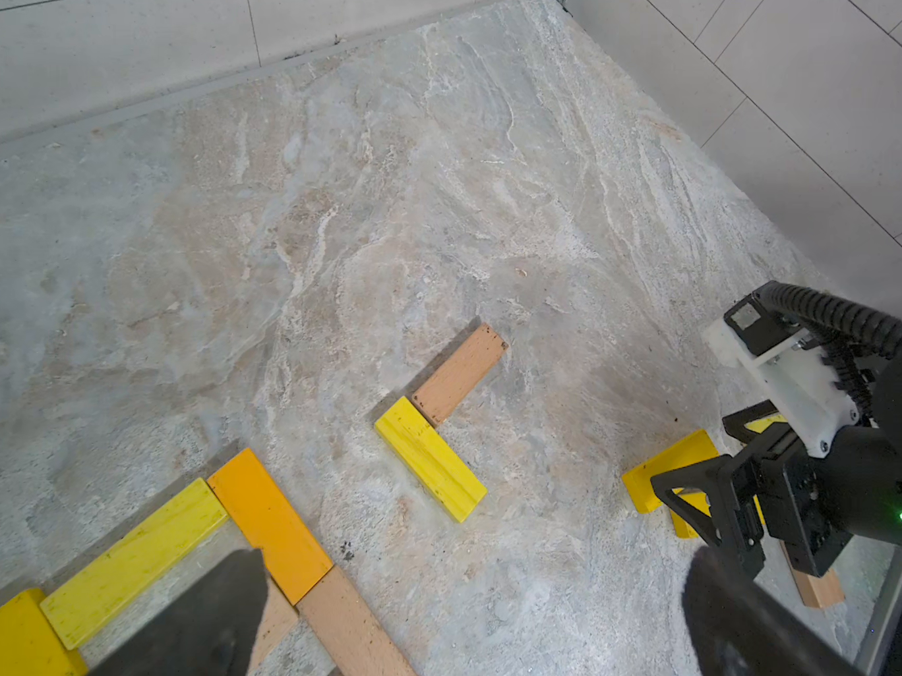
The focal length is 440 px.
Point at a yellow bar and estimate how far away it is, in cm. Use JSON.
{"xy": [15, 650], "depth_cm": 22.3}
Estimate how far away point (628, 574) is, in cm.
32.9
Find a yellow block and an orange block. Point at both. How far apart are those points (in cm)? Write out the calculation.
Yellow block: pixel (402, 425), depth ≈ 31.8 cm
Orange block: pixel (297, 563), depth ≈ 26.5 cm
Difference across the image ≈ 8.4 cm
Depth difference = 31.8 − 26.5 = 5.3 cm
Distance = √(difference across the image² + depth difference²) = √(8.4² + 5.3²) = 9.9 cm
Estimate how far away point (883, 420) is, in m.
0.19
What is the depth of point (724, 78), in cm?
57.8
